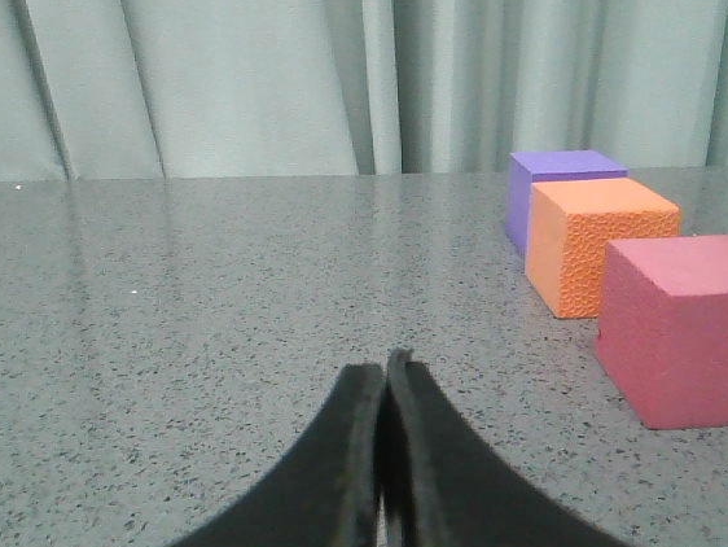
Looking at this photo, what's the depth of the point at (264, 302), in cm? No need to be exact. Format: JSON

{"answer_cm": 37}

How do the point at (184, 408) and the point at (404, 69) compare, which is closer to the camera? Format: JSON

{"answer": "point at (184, 408)"}

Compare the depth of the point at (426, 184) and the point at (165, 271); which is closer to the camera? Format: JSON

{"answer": "point at (165, 271)"}

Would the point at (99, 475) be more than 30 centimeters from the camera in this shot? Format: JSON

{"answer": false}

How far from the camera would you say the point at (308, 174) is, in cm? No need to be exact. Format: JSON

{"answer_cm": 64}

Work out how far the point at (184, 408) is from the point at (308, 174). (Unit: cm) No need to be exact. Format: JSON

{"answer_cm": 40}

